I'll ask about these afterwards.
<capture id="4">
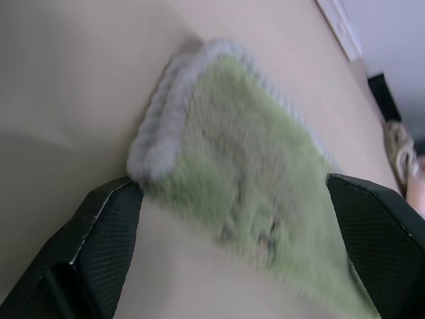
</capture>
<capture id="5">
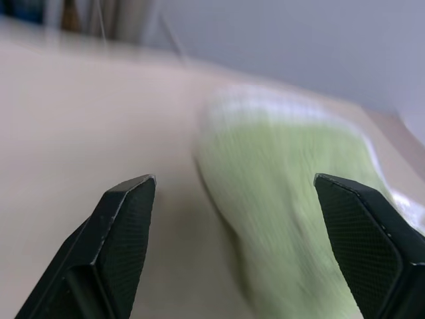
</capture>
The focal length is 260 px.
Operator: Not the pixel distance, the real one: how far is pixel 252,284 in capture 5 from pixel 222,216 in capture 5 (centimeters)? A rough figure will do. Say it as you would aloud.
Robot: Four centimetres.
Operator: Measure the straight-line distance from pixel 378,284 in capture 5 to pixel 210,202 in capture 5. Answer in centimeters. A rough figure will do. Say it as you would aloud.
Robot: Nine centimetres.
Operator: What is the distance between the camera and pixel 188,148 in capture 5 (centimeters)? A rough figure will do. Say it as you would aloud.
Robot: Sixteen centimetres.
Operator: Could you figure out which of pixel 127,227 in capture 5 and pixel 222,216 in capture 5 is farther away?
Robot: Pixel 222,216 in capture 5.
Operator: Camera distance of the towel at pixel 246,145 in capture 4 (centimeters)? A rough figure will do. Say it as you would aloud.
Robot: Thirteen centimetres.
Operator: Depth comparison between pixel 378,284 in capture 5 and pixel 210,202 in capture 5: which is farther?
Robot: Pixel 210,202 in capture 5.
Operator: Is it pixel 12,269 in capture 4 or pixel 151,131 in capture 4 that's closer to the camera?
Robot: Pixel 12,269 in capture 4.
